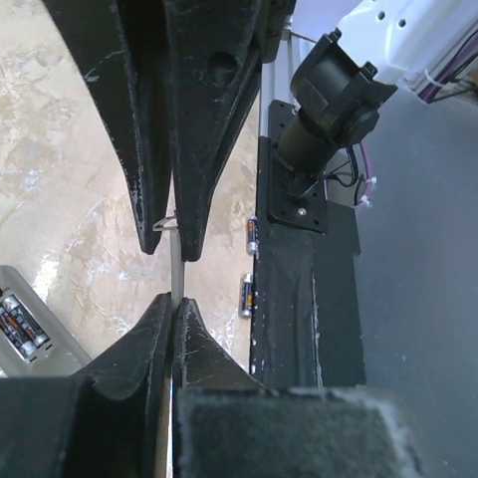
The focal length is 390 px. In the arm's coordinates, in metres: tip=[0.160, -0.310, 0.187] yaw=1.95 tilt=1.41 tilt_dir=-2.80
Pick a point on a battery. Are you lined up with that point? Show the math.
Battery: at (10, 303)
Where the gripper would land if lowered straight down: (176, 306)
Offset right in the picture ≈ -0.092 m
Offset up in the picture ≈ 0.055 m
Picture right, in the arm's axes = (cos(yaw), sin(yaw)) = (cos(1.95), sin(1.95)) = (-0.370, 0.929)
Picture up, in the arm's axes = (-sin(yaw), cos(yaw)) = (-0.929, -0.370)
Move = offset right · picture right + offset up · picture up = -0.092 · (-0.370, 0.929) + 0.055 · (-0.929, -0.370) = (-0.017, -0.106) m
Target = tip + move = (0.160, -0.310) + (-0.017, -0.106) = (0.143, -0.416) m
Length of the move = √((-0.017)² + (-0.106)²) = 0.107 m
Lined up (within 0.02 m)? 0.107 ≥ 0.02, so no
